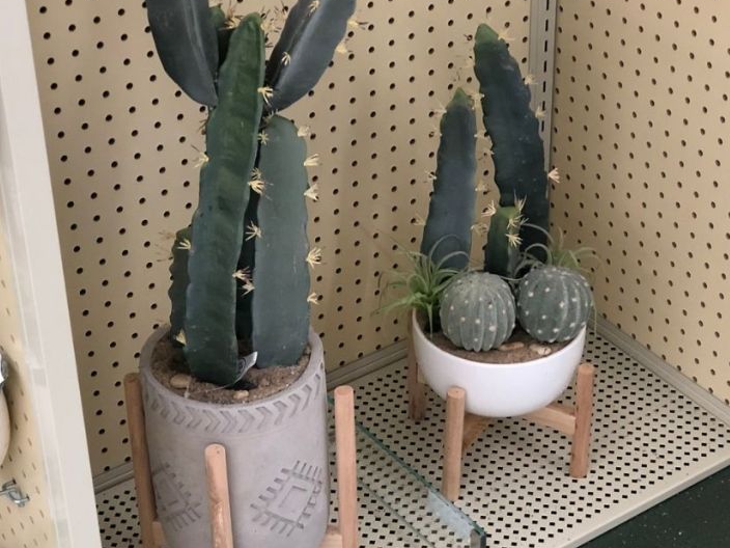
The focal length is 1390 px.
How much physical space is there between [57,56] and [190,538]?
49cm

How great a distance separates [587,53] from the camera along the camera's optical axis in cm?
173

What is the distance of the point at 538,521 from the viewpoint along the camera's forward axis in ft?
5.21

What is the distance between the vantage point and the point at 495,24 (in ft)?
5.60

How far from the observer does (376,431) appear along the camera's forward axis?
5.65ft

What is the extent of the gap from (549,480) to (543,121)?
0.48m

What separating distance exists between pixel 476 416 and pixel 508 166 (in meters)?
0.30

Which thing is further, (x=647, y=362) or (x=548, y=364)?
(x=647, y=362)

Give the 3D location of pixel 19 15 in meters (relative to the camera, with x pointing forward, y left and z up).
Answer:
(0.94, 0.23, 0.17)

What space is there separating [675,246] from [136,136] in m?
0.68

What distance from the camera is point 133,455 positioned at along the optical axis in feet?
4.53

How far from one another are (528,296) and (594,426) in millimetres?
279

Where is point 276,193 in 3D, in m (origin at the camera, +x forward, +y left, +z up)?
(1.23, 0.08, 0.07)

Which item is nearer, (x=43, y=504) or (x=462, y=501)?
(x=43, y=504)

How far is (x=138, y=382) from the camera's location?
137cm

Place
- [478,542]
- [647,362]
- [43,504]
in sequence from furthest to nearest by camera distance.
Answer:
[647,362] → [478,542] → [43,504]

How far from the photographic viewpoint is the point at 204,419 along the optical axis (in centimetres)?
128

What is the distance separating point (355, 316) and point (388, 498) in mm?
265

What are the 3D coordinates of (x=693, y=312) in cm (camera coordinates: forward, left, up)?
(172, -41, -5)

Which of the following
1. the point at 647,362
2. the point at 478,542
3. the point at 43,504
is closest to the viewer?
the point at 43,504

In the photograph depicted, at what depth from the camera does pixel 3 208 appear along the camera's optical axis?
1035 millimetres

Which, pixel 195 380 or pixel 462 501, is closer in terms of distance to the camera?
pixel 195 380

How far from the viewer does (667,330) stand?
1773 millimetres
